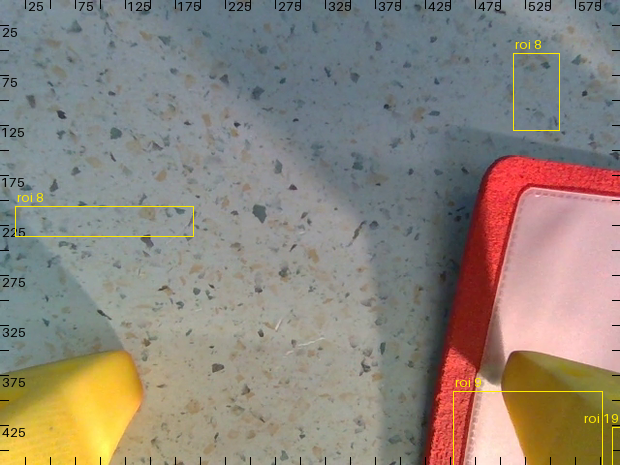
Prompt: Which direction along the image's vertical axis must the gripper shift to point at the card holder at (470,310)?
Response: Head up to aim at the card holder at (470,310).

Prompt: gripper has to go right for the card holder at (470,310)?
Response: Yes

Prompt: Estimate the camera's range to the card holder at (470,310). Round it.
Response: It's 4 inches away.

